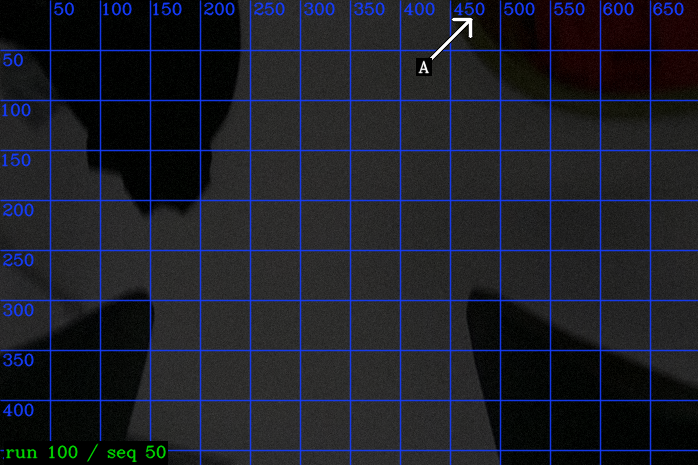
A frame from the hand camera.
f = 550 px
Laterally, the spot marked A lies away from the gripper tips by 7 centimetres right.
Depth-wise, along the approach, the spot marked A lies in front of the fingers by 13 centimetres.
